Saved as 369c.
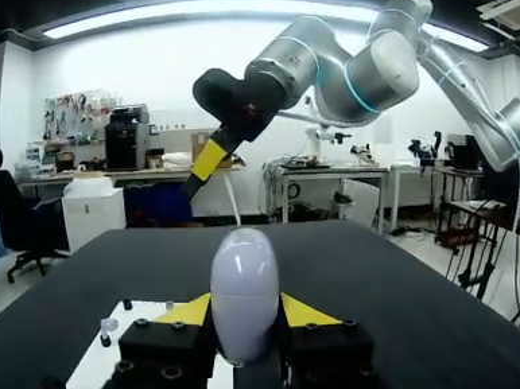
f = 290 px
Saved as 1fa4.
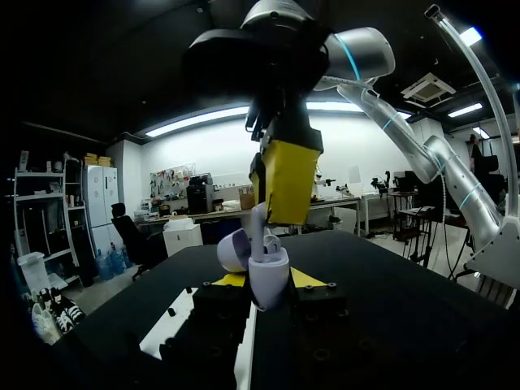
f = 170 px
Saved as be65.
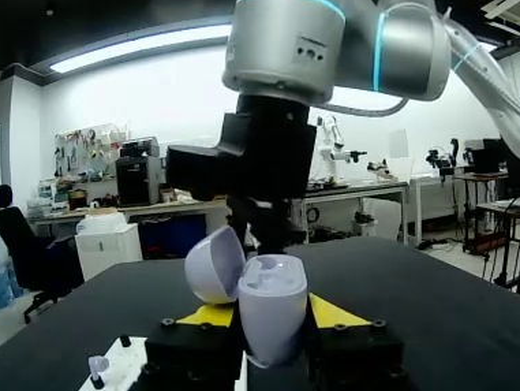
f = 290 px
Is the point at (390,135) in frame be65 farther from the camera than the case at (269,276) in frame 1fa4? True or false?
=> true
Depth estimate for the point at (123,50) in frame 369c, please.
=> 2.83 meters
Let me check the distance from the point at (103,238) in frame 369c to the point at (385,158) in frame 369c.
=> 2.56 meters
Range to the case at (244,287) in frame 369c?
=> 0.10 meters
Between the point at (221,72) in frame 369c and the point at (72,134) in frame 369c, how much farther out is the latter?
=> 2.53 meters
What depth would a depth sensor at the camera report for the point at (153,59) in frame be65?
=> 3.05 meters
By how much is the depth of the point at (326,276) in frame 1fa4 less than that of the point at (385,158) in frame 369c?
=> 2.23 meters
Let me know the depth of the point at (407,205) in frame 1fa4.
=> 2.51 meters
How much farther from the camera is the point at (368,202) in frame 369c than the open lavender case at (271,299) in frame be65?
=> 2.68 meters
